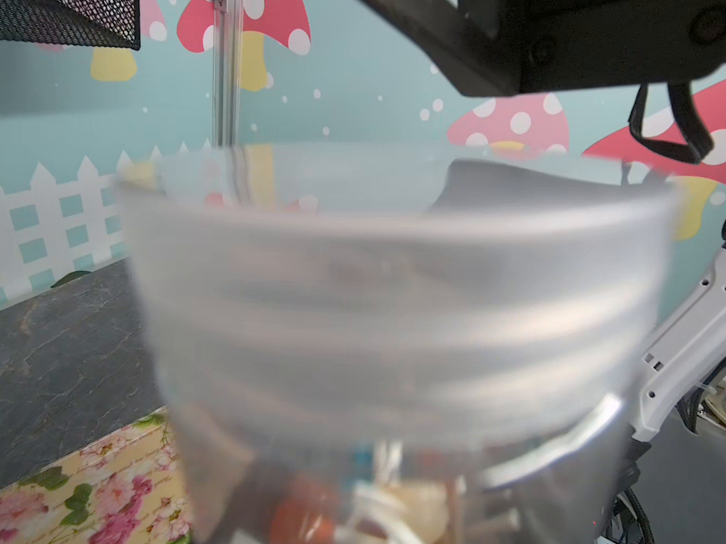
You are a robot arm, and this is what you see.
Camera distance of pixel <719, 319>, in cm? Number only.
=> 30.7
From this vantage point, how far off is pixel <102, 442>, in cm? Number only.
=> 38.8
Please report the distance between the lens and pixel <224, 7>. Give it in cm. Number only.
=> 68.0
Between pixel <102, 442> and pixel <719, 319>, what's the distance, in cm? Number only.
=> 61.3
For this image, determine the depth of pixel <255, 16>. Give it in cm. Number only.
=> 69.9
